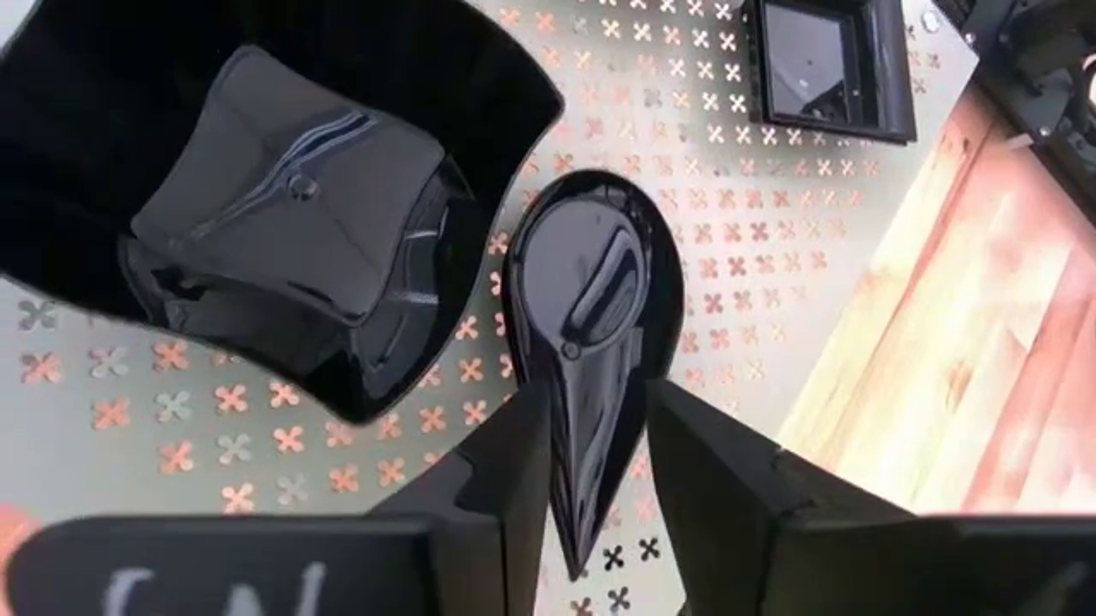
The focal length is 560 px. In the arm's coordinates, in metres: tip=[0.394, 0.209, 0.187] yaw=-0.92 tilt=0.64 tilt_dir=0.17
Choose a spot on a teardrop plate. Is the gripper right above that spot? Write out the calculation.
Teardrop plate: pixel (591, 317)
Where the gripper would land: (564, 413)
Error right in the picture ≈ 0.008 m
Error up in the picture ≈ 0.024 m
Picture right, in the arm's axes = (cos(yaw), sin(yaw)) = (cos(-0.92), sin(-0.92)) = (0.606, -0.796)
Picture up, in the arm's axes = (-sin(yaw), cos(yaw)) = (0.796, 0.606)
Move = error right × picture right + error up × picture up = 0.008 × (0.606, -0.796) + 0.024 × (0.796, 0.606) = (0.024, 0.008) m
Goal = tip + move = (0.394, 0.209) + (0.024, 0.008) = (0.418, 0.217) m
Length of the move = √(0.024² + 0.008²) = 0.025 m
Lined up (within 0.02 m)? 0.025 ≥ 0.02, so no
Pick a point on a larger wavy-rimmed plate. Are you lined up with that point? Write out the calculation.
Larger wavy-rimmed plate: pixel (259, 190)
Where the gripper would land: (564, 413)
Error right in the picture ≈ -0.069 m
Error up in the picture ≈ 0.046 m
Picture right, in the arm's axes = (cos(yaw), sin(yaw)) = (cos(-0.92), sin(-0.92)) = (0.606, -0.796)
Picture up, in the arm's axes = (-sin(yaw), cos(yaw)) = (0.796, 0.606)
Move = error right × picture right + error up × picture up = -0.069 × (0.606, -0.796) + 0.046 × (0.796, 0.606) = (-0.005, 0.083) m
Goal = tip + move = (0.394, 0.209) + (-0.005, 0.083) = (0.389, 0.292) m
Length of the move = √((-0.005)² + 0.083²) = 0.083 m
Lined up (within 0.02 m)? 0.083 ≥ 0.02, so no
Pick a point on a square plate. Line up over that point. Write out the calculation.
Square plate: pixel (834, 60)
Where the gripper would land: (564, 413)
Error right in the picture ≈ 0.099 m
Error up in the picture ≈ 0.119 m
Picture right, in the arm's axes = (cos(yaw), sin(yaw)) = (cos(-0.92), sin(-0.92)) = (0.606, -0.796)
Picture up, in the arm's axes = (-sin(yaw), cos(yaw)) = (0.796, 0.606)
Move = error right × picture right + error up × picture up = 0.099 × (0.606, -0.796) + 0.119 × (0.796, 0.606) = (0.155, -0.007) m
Goal = tip + move = (0.394, 0.209) + (0.155, -0.007) = (0.549, 0.202) m
Length of the move = √(0.155² + (-0.007)²) = 0.155 m
Lined up already (within 0.02 m)? 0.155 ≥ 0.02, so no
